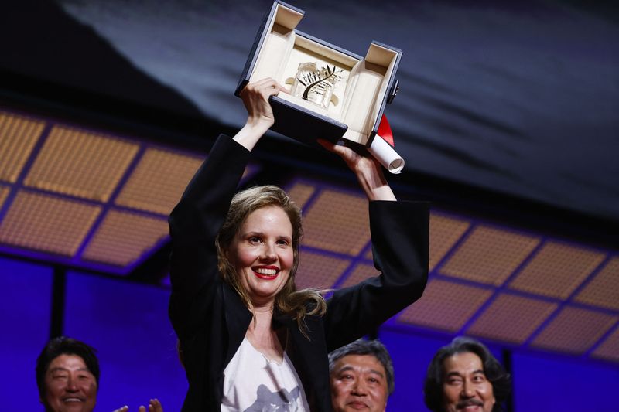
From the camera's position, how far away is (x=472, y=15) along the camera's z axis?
9.69 m

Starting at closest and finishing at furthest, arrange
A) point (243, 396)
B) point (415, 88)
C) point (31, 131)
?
point (243, 396)
point (31, 131)
point (415, 88)

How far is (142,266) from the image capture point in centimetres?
878

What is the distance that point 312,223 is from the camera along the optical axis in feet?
28.9

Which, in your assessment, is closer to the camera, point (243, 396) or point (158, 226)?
point (243, 396)

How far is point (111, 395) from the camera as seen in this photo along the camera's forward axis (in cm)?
819

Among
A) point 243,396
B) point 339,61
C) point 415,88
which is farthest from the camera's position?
point 415,88

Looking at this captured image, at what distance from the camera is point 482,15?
31.9ft

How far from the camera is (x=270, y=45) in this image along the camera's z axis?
425cm

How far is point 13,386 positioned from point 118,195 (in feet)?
3.12

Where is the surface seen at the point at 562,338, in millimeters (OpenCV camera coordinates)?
(1440, 759, 10375)

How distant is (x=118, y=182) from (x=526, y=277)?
273cm

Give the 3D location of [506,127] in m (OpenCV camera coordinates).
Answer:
(1.02, -0.41, 9.43)

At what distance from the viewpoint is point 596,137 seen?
999 centimetres

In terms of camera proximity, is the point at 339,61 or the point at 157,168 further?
the point at 157,168

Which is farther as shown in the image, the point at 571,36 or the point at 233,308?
the point at 571,36

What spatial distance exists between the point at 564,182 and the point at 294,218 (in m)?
5.59

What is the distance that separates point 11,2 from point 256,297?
12.6 feet

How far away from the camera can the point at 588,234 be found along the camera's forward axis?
9.61 metres

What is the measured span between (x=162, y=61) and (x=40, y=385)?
1.97m

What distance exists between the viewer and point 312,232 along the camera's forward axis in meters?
8.88

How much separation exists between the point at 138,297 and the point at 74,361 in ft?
7.38

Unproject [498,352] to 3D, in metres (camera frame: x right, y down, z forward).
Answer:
(1.07, 0.83, 10.25)
